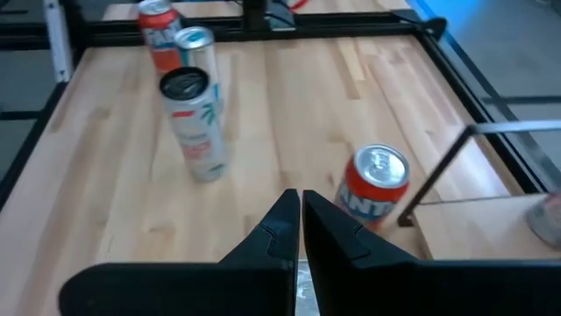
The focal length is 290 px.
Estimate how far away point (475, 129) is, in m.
0.235
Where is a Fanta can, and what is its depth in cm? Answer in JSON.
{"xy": [372, 185], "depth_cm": 27.1}
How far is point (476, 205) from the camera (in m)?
0.343
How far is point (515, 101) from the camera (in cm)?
177.5
